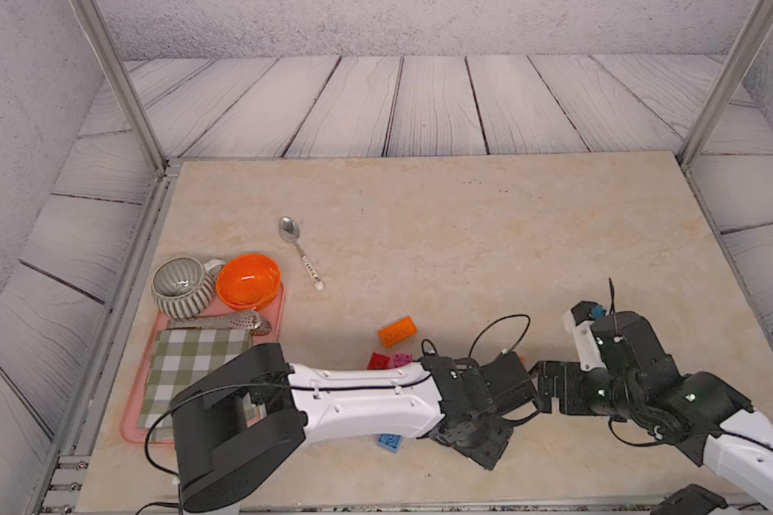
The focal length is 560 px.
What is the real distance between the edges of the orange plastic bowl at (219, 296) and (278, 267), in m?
0.11
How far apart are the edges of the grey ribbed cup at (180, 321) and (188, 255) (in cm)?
12.0
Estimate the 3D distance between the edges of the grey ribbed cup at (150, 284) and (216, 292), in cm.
12.4
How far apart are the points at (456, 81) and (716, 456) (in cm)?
78.4
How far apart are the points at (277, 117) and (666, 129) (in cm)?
84.7
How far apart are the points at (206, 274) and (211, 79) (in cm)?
40.6
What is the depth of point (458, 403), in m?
0.59
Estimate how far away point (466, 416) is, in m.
0.60
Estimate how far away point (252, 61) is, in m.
1.09
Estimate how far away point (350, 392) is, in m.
0.51
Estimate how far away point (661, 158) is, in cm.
125.0
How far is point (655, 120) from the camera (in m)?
1.21
